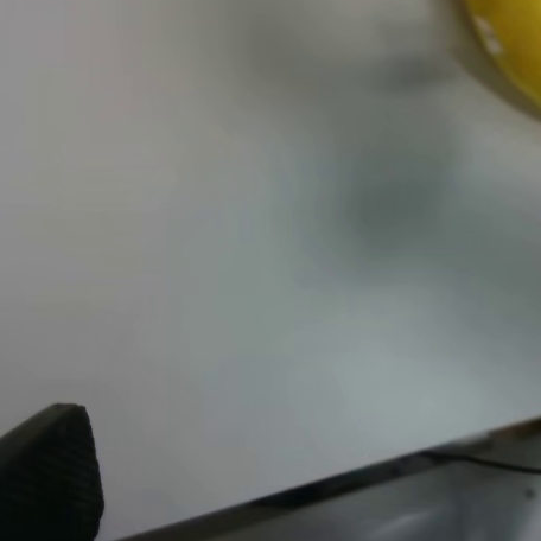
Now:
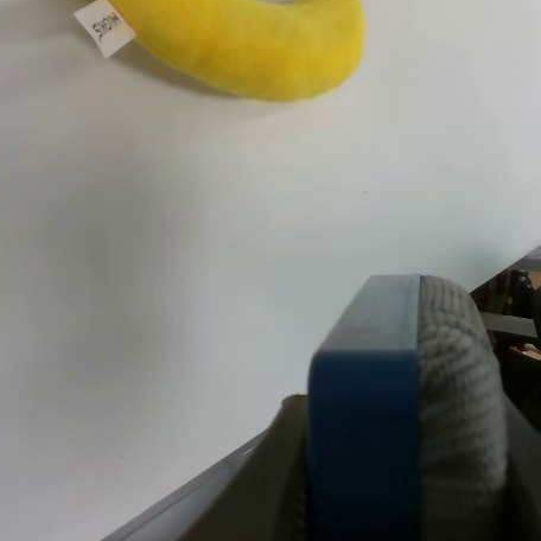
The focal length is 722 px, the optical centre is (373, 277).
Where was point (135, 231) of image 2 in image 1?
[462, 214]
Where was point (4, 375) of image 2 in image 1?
[351, 294]
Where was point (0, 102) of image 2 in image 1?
[394, 92]
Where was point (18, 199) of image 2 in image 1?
[390, 164]
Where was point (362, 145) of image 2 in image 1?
out of view
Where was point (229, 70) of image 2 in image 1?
out of view
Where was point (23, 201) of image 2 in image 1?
[392, 166]
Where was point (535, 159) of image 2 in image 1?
out of view
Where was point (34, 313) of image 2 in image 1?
[381, 254]
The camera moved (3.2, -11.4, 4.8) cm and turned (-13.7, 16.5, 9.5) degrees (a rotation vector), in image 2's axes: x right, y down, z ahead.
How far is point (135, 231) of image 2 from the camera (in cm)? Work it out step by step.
Same point in image 1: (462, 214)
Lens distortion: small
Corrected for the turn = (462, 214) rotated by (13.7, -16.5, -9.5) degrees = (224, 34)
Disparity in y = 34 − 231 = -197 px
Pixels from centre = 34 − 277 = -243 px
Depth = (focal length × move down − pixels from centre × move ahead) ÷ disparity = (722 × (-11.4) − (-243) × 4.8) ÷ (-197) = (-8230.8 − (-1166.4)) ÷ (-197) = -7064.4 ÷ (-197) = 35.9 cm
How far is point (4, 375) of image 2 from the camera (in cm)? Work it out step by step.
Same point in image 1: (351, 294)
Lens distortion: small
Corrected for the turn = (351, 294) rotated by (13.7, -16.5, -9.5) degrees = (120, 137)
Disparity in y = 137 − 375 = -238 px
Pixels from centre = 137 − 277 = -140 px
Depth = (focal length × move down − pixels from centre × move ahead) ÷ disparity = (722 × (-11.4) − (-140) × 4.8) ÷ (-238) = (-8230.8 − (-672)) ÷ (-238) = -7558.8 ÷ (-238) = 31.8 cm
